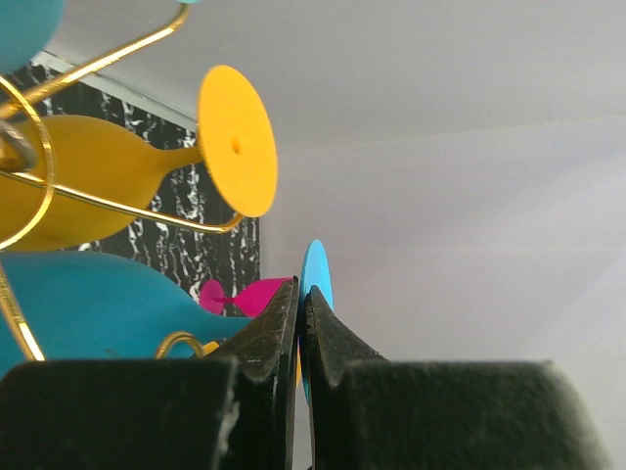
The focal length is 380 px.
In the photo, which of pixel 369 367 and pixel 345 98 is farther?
pixel 345 98

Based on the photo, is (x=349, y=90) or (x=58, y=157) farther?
(x=349, y=90)

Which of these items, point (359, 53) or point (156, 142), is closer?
point (359, 53)

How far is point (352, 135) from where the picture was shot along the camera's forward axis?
84.0 centimetres

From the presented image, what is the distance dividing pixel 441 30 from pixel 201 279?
0.538 m

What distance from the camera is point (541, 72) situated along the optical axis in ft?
1.834

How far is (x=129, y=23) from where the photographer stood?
42.9cm

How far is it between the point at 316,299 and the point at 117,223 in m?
0.168

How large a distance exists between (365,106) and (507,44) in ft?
0.834

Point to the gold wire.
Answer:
(99, 64)

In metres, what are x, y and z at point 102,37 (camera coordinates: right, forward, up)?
(-0.242, 0.449, 0.237)

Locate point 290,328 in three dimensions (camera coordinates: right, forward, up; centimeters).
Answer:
(-0.4, 9.5, -2.3)

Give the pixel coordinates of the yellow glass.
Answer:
(93, 187)

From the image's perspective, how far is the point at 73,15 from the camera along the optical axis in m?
0.408

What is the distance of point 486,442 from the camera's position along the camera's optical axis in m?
0.029

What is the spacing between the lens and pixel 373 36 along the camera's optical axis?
19.04 inches

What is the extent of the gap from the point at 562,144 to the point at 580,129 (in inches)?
1.55

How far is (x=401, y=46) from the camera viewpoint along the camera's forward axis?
507 mm

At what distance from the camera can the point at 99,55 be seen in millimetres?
477
